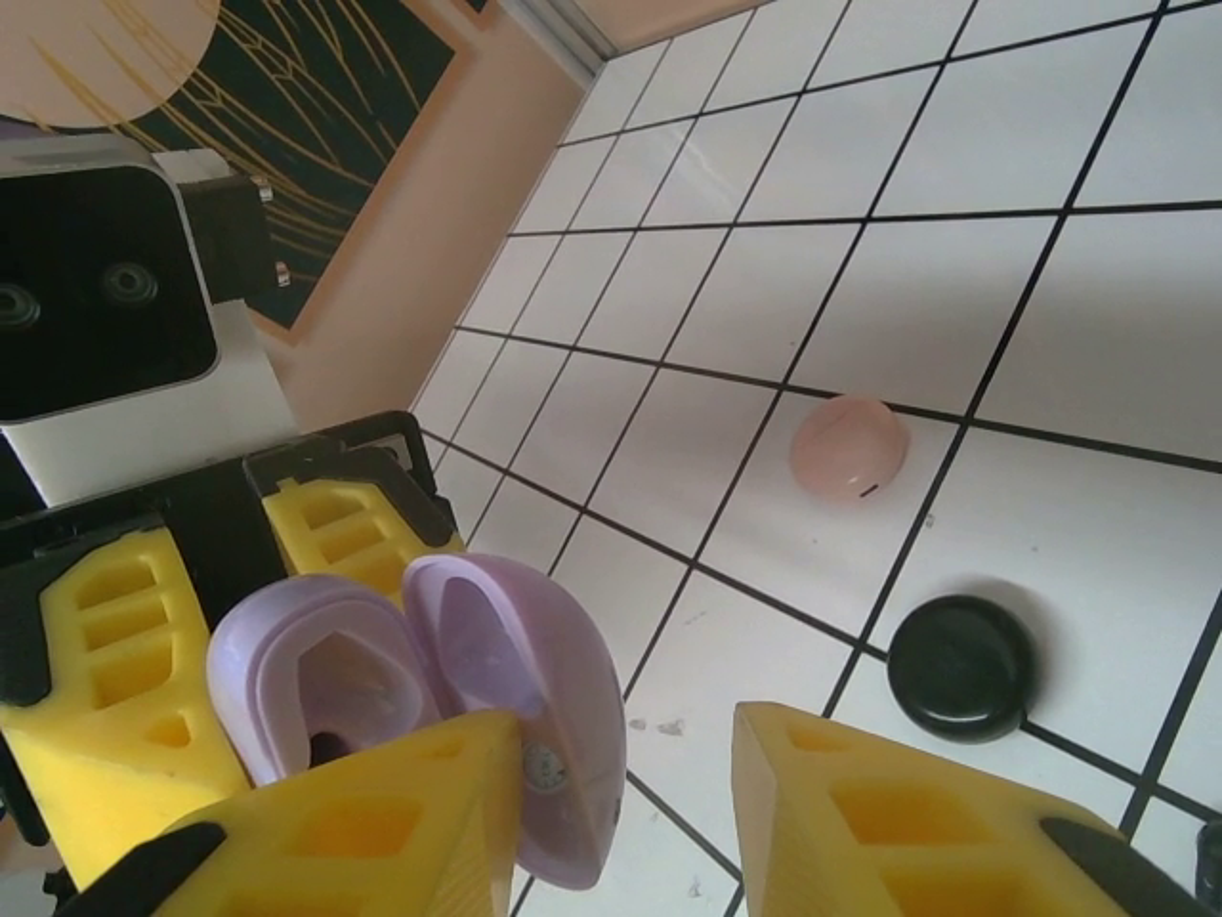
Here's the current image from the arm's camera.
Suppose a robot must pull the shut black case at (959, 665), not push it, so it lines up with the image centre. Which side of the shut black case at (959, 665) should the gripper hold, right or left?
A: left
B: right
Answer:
A
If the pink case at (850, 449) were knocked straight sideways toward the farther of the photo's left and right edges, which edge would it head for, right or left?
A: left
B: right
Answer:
A
